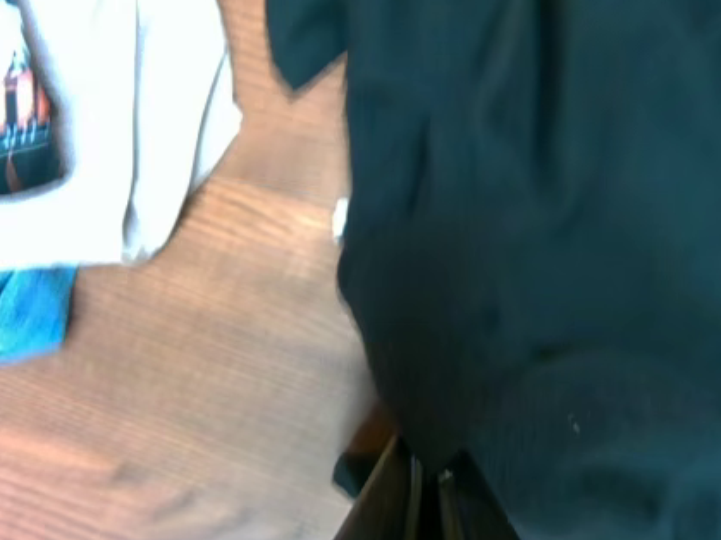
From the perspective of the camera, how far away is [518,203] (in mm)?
282

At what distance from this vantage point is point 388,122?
11.65 inches

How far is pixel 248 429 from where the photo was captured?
304 mm

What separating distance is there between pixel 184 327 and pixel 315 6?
185mm

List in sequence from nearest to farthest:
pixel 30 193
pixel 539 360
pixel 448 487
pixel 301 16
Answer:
pixel 448 487 < pixel 30 193 < pixel 539 360 < pixel 301 16

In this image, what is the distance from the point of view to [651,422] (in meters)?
0.26

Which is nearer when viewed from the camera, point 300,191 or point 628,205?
point 628,205

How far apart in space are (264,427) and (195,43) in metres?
0.20

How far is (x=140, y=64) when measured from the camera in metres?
0.28

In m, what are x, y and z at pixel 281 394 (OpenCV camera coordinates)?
(-0.041, 0.066, 0.303)

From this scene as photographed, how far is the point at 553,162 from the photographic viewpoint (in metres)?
0.28

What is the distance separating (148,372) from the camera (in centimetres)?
31.5

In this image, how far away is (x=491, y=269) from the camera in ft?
0.93

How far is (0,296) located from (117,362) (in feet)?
0.20

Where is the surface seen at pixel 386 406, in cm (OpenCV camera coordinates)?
(1.4, 7.1, 29.2)

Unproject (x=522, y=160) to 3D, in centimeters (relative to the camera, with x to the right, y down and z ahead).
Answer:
(8.4, -5.7, 28.2)

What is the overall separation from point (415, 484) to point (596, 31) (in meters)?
0.28

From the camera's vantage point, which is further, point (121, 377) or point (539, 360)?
point (121, 377)

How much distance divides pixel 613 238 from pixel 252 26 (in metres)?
0.23

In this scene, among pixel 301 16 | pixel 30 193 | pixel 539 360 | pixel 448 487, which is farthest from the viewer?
pixel 301 16

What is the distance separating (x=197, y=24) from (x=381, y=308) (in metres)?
0.17

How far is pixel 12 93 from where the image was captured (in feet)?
0.77

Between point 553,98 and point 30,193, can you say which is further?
point 553,98
